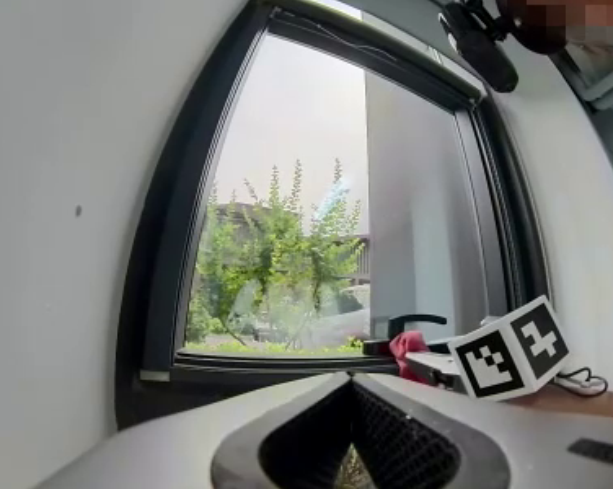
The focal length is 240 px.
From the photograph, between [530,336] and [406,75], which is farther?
[406,75]

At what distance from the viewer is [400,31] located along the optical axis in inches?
20.29

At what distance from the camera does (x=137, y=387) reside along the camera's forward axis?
220 millimetres

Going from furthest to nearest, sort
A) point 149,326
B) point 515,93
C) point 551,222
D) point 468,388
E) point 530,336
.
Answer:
1. point 515,93
2. point 551,222
3. point 149,326
4. point 468,388
5. point 530,336

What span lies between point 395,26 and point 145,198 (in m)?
0.723

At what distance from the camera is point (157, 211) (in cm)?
26.4

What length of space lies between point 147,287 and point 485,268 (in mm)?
691

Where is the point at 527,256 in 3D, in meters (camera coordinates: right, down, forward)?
(0.532, 0.028, 0.450)

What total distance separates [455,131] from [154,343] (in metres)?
0.914

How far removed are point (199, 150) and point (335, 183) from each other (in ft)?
0.906

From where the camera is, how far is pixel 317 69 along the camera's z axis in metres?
0.556

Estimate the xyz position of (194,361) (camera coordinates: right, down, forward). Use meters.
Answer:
(-0.133, 0.133, 0.263)

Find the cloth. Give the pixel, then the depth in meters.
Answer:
[403, 346], 0.312 meters

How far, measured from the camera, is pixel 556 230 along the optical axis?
402 mm

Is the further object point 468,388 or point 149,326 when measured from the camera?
point 149,326

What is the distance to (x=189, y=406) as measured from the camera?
0.768 ft

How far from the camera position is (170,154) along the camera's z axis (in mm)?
279

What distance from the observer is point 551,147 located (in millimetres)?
417
